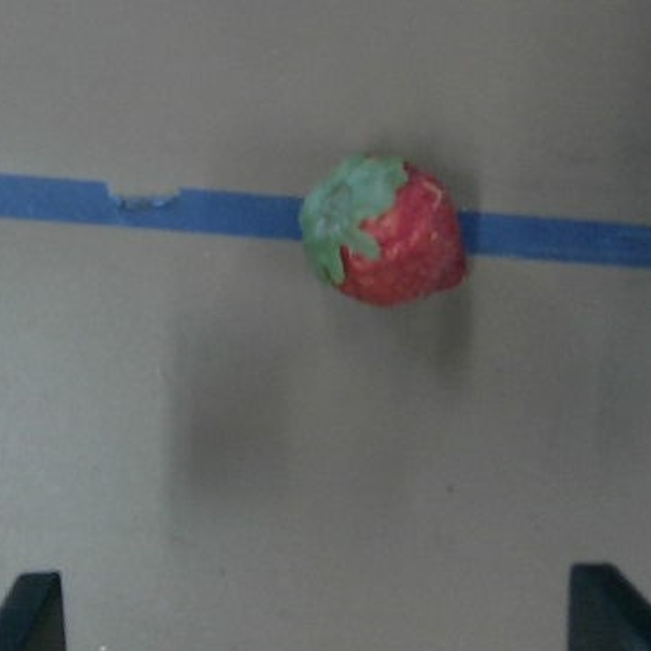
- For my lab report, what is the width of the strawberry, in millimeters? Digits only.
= 31
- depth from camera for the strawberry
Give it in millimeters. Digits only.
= 160
